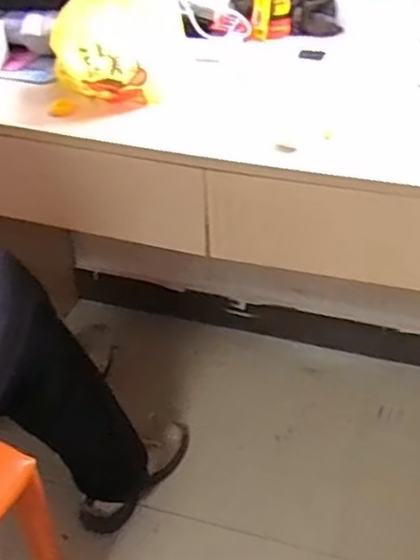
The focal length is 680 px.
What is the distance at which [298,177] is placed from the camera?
3.003 feet

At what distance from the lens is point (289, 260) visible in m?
1.00

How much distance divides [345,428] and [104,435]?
1.977ft

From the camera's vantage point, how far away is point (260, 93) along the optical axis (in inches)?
42.29

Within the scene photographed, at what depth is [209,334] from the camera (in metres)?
1.73

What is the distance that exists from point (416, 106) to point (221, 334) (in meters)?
0.89

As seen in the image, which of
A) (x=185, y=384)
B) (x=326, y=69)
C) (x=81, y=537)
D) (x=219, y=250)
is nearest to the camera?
(x=219, y=250)

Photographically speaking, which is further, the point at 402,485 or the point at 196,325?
the point at 196,325

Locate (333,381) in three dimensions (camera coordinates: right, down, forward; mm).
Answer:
(310, 254, 1666)

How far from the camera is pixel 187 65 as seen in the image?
106.4cm

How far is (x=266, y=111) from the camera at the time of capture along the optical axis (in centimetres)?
99.0

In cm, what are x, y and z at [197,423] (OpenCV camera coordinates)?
(-2.7, 32.3, 150.2)

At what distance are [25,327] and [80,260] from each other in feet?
2.73

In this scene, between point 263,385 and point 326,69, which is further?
point 263,385

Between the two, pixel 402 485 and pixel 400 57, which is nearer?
pixel 400 57

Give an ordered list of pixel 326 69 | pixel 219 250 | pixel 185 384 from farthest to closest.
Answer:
pixel 185 384
pixel 326 69
pixel 219 250

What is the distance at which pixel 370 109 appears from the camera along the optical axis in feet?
3.19

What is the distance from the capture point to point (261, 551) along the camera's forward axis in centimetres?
122.8

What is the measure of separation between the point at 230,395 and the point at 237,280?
0.29 m

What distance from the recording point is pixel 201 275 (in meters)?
1.68

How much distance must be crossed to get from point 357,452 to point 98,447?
598mm

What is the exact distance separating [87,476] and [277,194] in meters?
0.67

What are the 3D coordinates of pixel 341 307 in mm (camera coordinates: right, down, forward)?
(336, 71, 1712)
